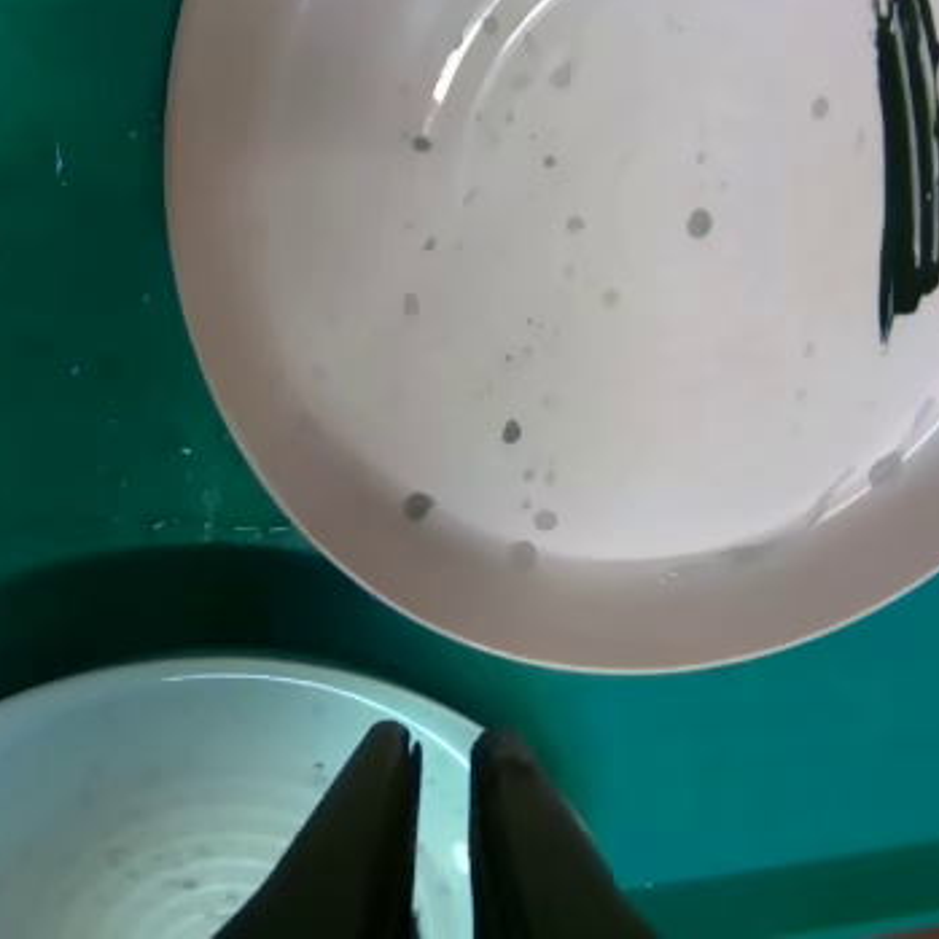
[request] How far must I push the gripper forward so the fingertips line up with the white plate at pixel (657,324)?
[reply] 0.094 metres ahead.
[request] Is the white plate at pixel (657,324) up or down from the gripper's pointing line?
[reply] It's up.
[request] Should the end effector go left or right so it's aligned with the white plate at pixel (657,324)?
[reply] The answer is right.
